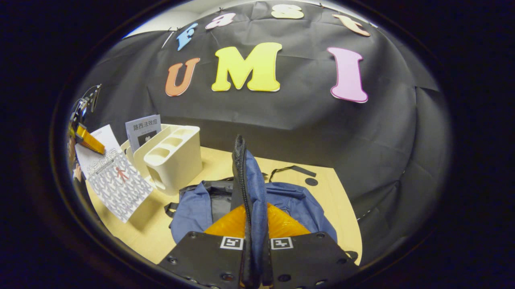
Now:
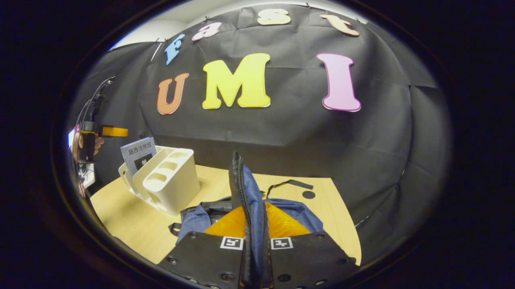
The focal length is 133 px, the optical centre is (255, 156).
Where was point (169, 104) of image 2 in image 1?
[178, 87]
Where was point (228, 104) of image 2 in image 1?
[238, 87]
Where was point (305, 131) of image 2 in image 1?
[312, 118]
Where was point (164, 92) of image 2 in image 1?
[174, 76]
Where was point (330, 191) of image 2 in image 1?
[333, 181]
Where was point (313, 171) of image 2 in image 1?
[316, 159]
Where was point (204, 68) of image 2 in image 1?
[216, 53]
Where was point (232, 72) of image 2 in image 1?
[244, 58]
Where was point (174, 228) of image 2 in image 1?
[170, 208]
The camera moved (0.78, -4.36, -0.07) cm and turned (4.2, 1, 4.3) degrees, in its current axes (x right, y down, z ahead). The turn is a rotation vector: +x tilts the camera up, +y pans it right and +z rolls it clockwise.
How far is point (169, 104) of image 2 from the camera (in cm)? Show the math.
In image 1: (178, 87)
Lens distortion: too large to triangulate
Depth ≈ 64.7 cm
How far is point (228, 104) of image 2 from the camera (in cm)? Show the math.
In image 1: (238, 87)
Lens distortion: too large to triangulate
Depth ≈ 55.0 cm
